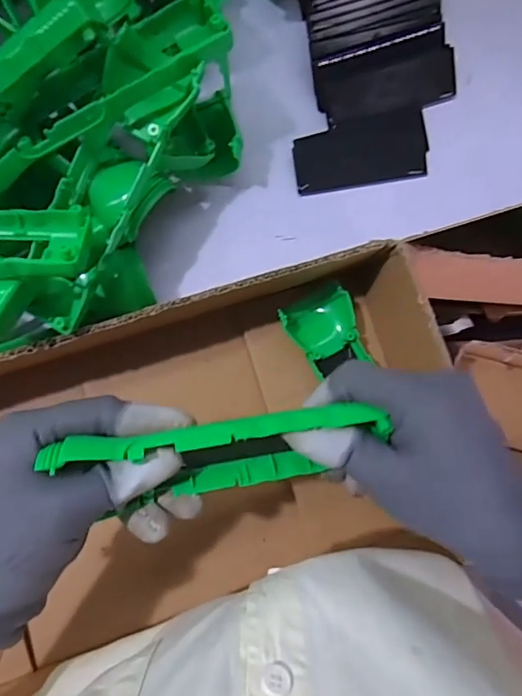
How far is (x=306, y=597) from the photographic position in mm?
224

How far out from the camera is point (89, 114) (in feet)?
0.838

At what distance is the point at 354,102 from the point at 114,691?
358 millimetres

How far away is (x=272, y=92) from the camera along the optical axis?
1.094 feet

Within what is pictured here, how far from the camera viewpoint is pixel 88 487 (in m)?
0.221

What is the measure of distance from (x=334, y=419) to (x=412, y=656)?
3.94 inches

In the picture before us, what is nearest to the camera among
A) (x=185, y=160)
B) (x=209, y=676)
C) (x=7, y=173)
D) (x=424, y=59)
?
(x=209, y=676)

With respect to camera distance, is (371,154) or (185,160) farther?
(371,154)

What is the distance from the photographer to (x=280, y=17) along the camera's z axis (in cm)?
33.2

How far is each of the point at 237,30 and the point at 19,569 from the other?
34.1 cm

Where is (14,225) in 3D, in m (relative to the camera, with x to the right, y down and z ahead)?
(-0.135, -0.067, 0.271)

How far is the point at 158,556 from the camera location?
1.162 feet

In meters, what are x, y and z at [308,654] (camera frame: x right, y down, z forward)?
(0.019, 0.124, 0.200)

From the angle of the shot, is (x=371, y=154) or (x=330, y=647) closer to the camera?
(x=330, y=647)

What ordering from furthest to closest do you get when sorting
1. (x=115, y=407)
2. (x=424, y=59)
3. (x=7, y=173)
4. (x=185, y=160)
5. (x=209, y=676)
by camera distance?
(x=424, y=59) > (x=185, y=160) > (x=7, y=173) > (x=115, y=407) > (x=209, y=676)

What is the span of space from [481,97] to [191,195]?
0.235 meters

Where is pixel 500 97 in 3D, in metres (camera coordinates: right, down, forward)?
(0.180, -0.188, 0.371)

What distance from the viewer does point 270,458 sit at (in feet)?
0.851

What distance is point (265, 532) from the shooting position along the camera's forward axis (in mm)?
363

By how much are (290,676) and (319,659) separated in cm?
1.4

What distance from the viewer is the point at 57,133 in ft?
0.838

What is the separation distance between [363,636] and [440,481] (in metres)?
0.073

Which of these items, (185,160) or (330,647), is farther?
(185,160)
